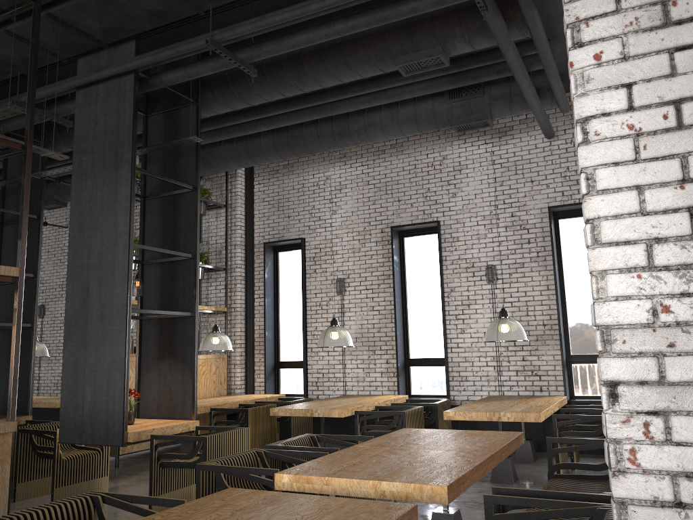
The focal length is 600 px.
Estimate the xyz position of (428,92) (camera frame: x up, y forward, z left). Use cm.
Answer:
(189, 729, -99)

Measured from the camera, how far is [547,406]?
658cm

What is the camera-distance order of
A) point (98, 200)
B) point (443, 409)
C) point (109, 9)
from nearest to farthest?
point (109, 9) → point (98, 200) → point (443, 409)

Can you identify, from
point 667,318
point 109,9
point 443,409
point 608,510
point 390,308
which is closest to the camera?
point 667,318

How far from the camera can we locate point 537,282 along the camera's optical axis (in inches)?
333

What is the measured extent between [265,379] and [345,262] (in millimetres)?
2424

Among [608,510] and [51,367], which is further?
[51,367]

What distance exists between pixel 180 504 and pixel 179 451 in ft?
21.7

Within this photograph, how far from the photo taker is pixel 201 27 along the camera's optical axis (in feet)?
21.8

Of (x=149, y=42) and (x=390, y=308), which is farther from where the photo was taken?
(x=390, y=308)

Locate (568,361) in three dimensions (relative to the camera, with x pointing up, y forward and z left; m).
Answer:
(-1.58, 8.34, -3.08)

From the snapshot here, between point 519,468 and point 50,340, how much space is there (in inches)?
398

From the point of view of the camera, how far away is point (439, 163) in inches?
369

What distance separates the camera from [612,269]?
1513mm

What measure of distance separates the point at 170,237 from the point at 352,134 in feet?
9.71

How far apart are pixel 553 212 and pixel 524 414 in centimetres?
366

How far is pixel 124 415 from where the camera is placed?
5425 millimetres

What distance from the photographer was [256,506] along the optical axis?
2.64m

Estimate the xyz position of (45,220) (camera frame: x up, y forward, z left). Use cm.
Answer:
(61, 1338, 673)

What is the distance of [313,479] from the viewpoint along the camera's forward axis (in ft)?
10.7

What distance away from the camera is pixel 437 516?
4.32 meters

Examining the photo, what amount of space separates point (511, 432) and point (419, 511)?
1.27 metres

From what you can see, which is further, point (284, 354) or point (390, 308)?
point (284, 354)
